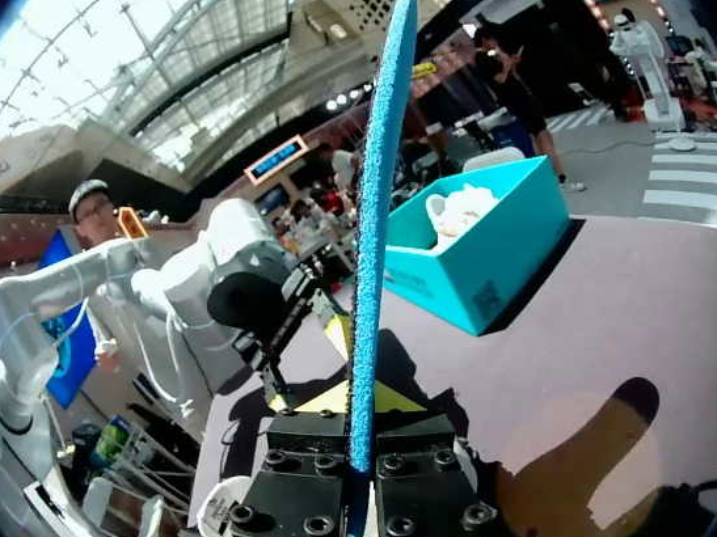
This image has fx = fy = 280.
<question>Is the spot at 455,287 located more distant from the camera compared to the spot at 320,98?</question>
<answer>Nope.</answer>
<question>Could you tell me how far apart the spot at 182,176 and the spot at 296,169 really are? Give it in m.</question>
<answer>The spot at 182,176 and the spot at 296,169 sit about 2.98 meters from each other.</answer>
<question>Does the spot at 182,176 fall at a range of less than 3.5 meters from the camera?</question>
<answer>Nope.</answer>
